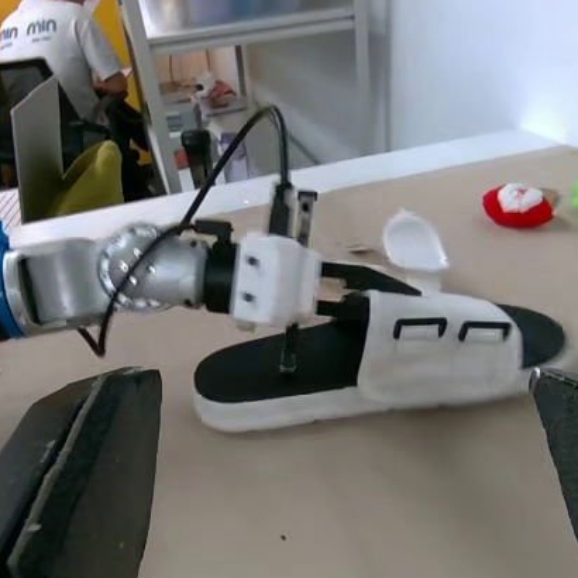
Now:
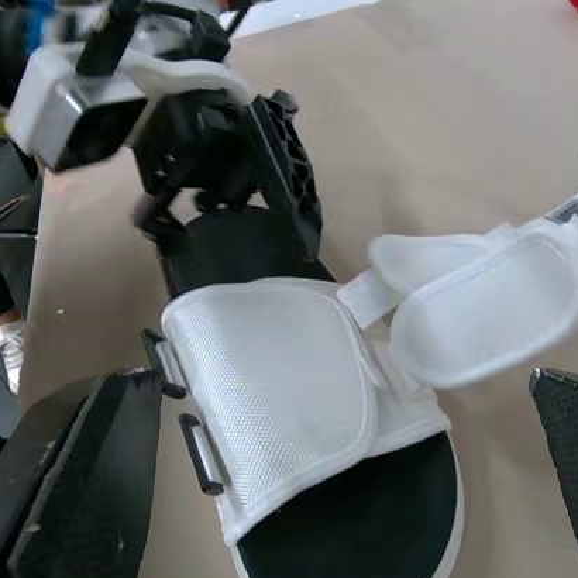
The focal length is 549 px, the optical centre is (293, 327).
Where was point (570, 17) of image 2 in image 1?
[488, 226]
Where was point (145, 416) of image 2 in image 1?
on the gripper
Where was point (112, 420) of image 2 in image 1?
on the gripper
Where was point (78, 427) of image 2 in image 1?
on the gripper
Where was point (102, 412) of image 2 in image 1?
on the gripper
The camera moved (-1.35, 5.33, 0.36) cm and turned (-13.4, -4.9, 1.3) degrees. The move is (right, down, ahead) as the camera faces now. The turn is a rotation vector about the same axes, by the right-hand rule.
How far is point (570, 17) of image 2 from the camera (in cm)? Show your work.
Same point in image 1: (488, 226)
Lens distortion: too large to triangulate
Depth by eye ≈ 51.8 cm
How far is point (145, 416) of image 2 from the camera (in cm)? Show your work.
Same point in image 1: it moves with the camera, so can't triangulate
Depth by eye ≈ 9.1 cm
